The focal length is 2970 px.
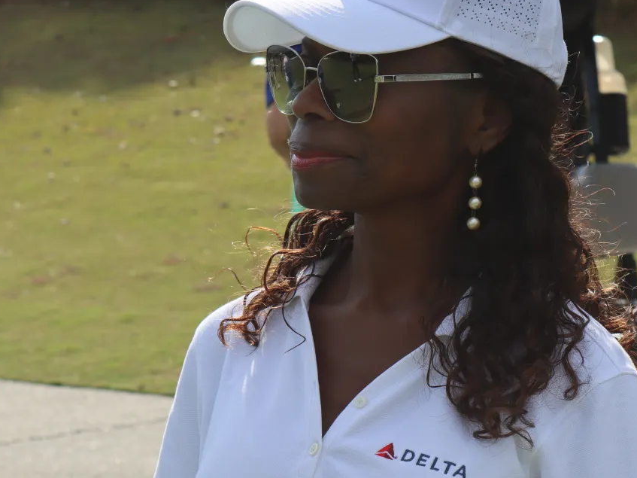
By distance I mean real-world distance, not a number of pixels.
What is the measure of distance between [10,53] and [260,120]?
27.5 feet

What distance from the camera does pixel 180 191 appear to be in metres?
29.4

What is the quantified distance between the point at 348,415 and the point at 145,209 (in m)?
25.3

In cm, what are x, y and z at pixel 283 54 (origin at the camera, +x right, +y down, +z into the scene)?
(-4, -22, 355)

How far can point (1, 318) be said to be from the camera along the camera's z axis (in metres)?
21.0

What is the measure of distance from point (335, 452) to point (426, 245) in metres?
0.42

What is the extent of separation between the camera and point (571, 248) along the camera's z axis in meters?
3.43

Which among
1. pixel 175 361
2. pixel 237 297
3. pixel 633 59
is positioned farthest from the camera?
pixel 633 59

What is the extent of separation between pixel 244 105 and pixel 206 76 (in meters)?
2.65

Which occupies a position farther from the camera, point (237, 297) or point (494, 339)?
point (237, 297)

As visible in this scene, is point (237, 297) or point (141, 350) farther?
point (141, 350)

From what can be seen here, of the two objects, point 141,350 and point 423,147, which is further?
point 141,350

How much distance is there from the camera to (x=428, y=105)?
3302mm

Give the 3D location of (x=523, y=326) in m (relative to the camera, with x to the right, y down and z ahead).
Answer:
(0.22, 0.09, 3.18)

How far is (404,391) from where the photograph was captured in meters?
3.16

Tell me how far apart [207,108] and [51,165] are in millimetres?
3404

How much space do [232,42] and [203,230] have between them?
23163mm

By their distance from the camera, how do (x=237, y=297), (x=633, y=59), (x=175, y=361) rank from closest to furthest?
1. (x=237, y=297)
2. (x=175, y=361)
3. (x=633, y=59)

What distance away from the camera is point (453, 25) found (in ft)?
10.4

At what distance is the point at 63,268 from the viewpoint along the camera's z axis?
24709 millimetres

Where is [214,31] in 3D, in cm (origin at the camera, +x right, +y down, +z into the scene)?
(-145, -290, 4150)

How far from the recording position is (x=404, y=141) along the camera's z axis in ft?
10.9

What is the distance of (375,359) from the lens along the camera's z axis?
334cm
